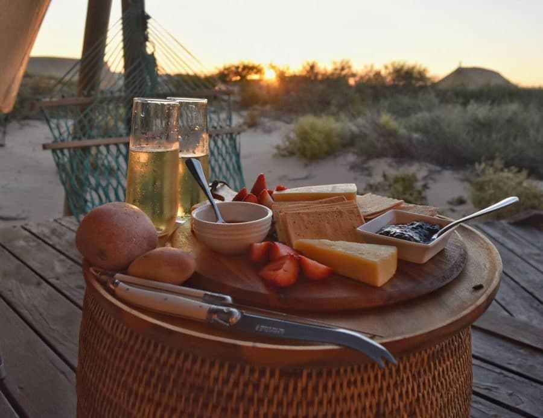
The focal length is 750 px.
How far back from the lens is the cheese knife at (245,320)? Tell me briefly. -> 57.0 cm or so.
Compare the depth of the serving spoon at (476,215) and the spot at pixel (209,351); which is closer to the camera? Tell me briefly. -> The spot at pixel (209,351), by the look of it.
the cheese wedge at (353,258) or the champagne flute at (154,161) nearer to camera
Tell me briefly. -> The cheese wedge is in front.
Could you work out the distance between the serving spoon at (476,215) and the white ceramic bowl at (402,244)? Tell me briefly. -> Roughly 7.9 cm in a straight line.
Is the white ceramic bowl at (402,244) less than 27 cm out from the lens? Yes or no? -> No.
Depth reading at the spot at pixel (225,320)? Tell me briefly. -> Approximately 57.1 cm.
